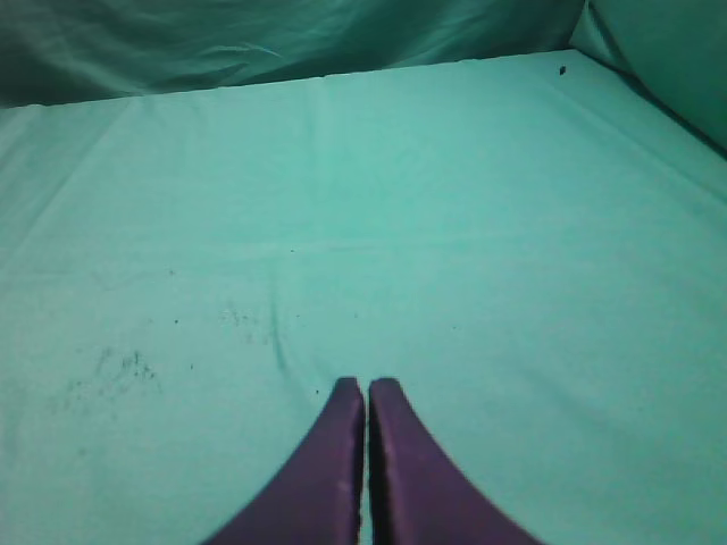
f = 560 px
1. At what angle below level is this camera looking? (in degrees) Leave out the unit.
39
